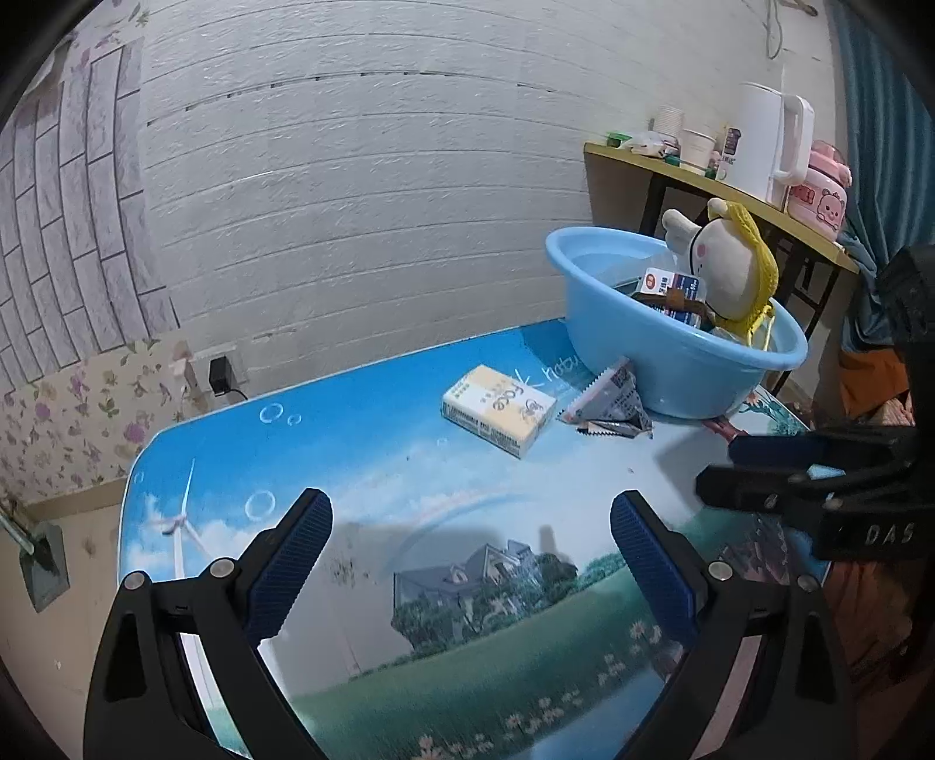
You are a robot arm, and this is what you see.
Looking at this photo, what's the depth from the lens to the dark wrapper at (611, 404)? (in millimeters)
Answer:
About 232 millimeters
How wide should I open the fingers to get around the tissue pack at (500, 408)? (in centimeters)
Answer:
About 6.4 centimeters
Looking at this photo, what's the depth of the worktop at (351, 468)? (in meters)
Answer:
About 0.211 meters
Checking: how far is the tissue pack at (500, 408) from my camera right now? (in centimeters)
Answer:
About 22.6 centimeters
